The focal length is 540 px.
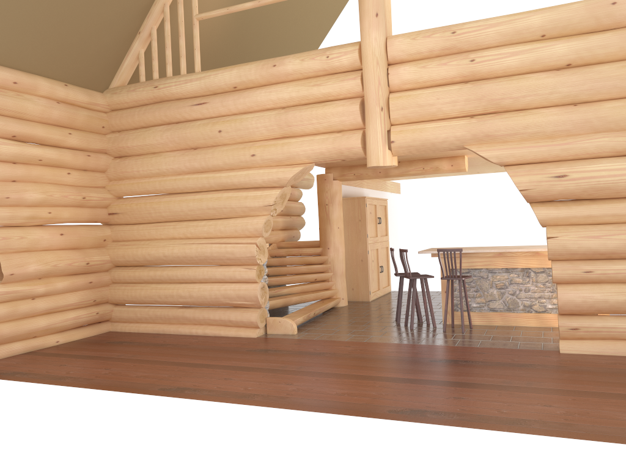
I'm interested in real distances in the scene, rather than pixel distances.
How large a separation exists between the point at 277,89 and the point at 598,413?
6283 millimetres

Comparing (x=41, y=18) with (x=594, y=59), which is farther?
(x=41, y=18)

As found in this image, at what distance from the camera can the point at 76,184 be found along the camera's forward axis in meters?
9.43

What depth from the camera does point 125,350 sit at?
8218 millimetres

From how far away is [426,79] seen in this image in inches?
303

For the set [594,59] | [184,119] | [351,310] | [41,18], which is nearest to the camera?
[594,59]

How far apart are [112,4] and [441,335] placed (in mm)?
7557

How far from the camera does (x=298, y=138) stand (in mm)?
8491

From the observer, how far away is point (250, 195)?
8.90 m

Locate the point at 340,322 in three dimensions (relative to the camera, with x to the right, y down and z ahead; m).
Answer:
(0.49, 1.60, 9.82)

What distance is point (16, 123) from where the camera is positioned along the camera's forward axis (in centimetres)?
825

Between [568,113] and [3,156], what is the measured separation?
7953 mm

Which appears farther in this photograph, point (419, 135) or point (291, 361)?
point (419, 135)

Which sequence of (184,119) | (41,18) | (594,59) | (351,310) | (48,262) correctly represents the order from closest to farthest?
(594,59) < (41,18) < (48,262) < (184,119) < (351,310)

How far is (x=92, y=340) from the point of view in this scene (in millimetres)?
9158

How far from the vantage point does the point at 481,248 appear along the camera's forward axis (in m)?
9.24

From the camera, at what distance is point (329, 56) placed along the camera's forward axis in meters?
8.22

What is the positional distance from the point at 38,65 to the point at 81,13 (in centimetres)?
106

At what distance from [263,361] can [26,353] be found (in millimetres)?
3928

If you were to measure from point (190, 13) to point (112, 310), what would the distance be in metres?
5.83

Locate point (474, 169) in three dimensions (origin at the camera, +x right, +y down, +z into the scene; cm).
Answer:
(408, -164, 1369)

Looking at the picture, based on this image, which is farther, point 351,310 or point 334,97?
point 351,310

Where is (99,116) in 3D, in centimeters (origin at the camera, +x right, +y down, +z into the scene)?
(-385, -213, 981)
